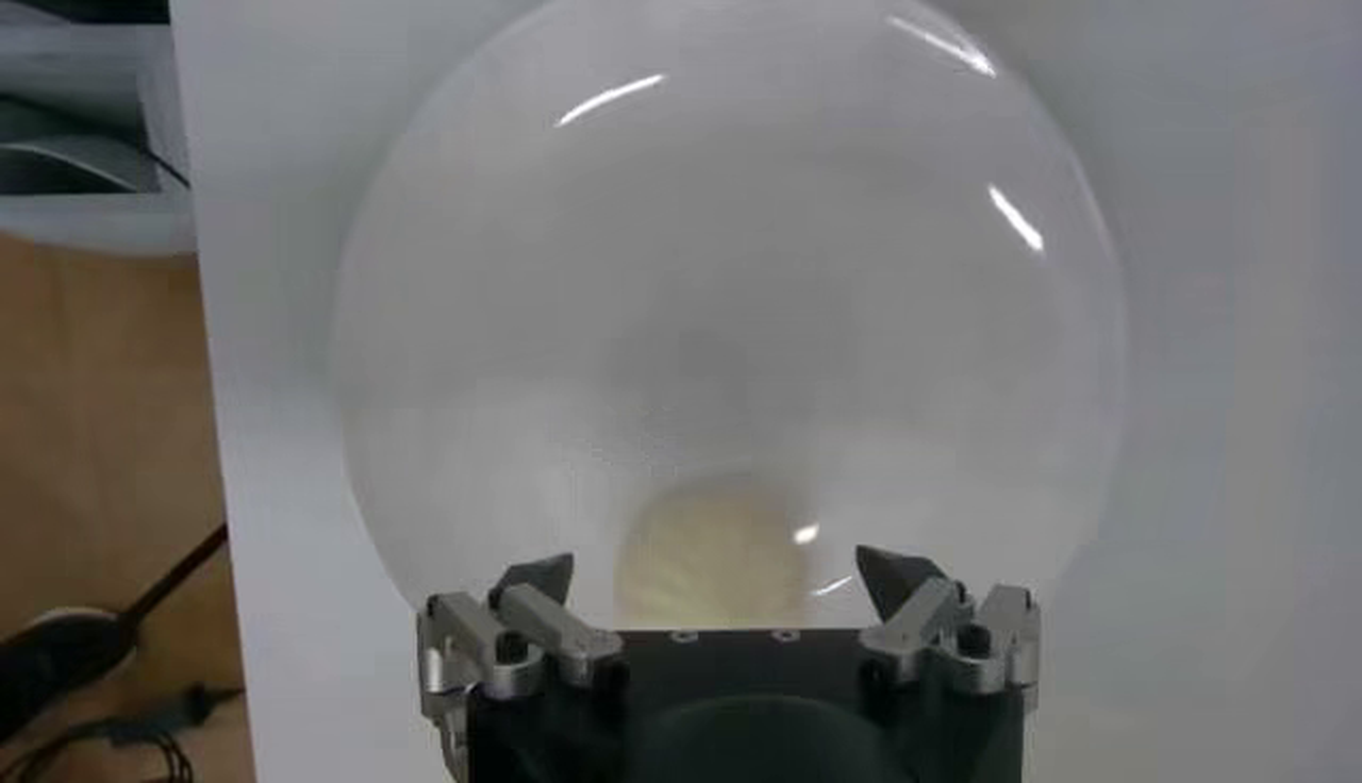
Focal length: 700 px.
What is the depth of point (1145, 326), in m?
0.310
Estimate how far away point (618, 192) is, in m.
0.277
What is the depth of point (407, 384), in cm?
27.4
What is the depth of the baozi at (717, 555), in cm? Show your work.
Physical size ≈ 8.0 cm
Opposite edges: (620, 555), (805, 555)
Size in the image = 805 - 620 = 185 px
Distance from the camera = focal length × physical size / size in the image = 700 × 8.0 / 185 = 30.3 cm
